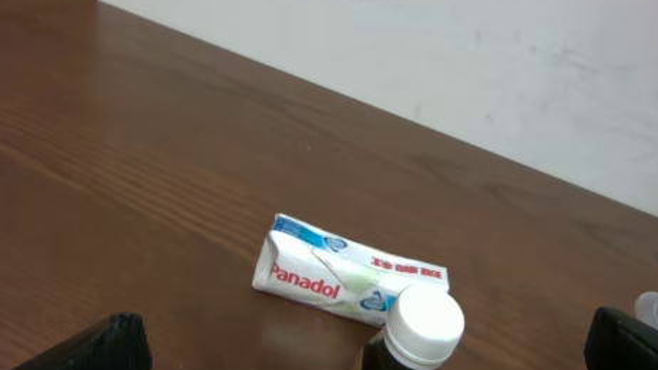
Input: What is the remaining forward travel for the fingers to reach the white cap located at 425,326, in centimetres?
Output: roughly 6.6 cm
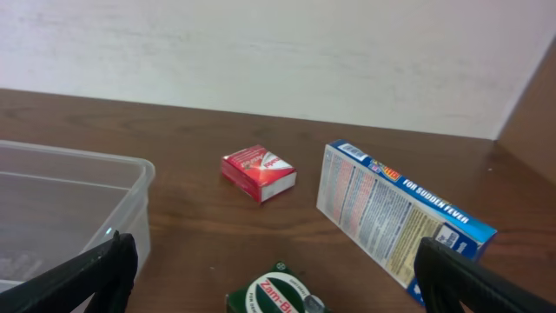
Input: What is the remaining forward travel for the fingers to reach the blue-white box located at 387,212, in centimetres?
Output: roughly 15.7 cm
